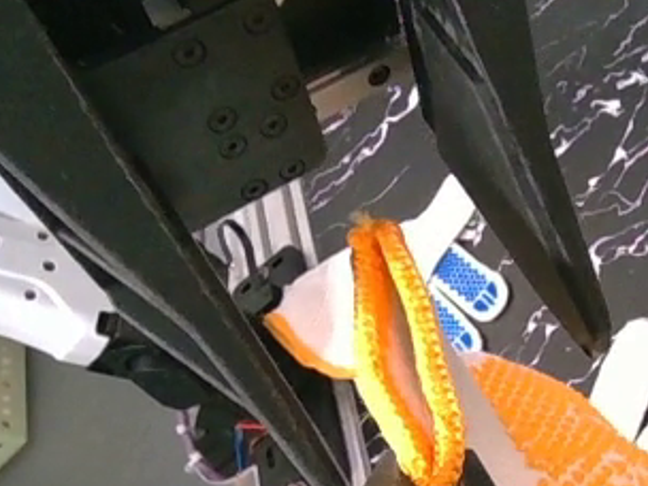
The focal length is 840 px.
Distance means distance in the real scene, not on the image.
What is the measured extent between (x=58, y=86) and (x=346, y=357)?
396mm

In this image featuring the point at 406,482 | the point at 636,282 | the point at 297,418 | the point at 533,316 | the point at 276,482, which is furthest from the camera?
the point at 276,482

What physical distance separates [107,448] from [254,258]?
0.21 m

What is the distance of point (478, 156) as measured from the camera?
16.9 centimetres

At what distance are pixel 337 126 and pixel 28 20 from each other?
539 mm

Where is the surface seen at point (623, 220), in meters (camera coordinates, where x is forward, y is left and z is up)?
(0.441, -0.162, 0.013)

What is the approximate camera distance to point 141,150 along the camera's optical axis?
178 mm

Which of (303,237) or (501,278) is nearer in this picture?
(501,278)

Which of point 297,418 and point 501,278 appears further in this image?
point 501,278

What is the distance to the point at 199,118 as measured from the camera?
0.589 ft

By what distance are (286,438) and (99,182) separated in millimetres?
52

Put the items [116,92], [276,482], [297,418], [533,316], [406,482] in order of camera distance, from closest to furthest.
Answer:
[406,482], [297,418], [116,92], [533,316], [276,482]

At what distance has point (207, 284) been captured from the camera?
0.482ft

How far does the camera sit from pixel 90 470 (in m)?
0.72

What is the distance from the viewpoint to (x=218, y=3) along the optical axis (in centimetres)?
16.4

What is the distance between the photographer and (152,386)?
49.9cm

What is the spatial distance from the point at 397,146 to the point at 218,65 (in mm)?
438

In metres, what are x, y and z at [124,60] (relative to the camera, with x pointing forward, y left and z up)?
(0.167, 0.036, 0.033)

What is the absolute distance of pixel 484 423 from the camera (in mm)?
153

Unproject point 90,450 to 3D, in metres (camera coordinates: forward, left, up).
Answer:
(0.734, 0.199, -0.179)

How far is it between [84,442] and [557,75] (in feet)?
1.65

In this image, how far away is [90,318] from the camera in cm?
46.3
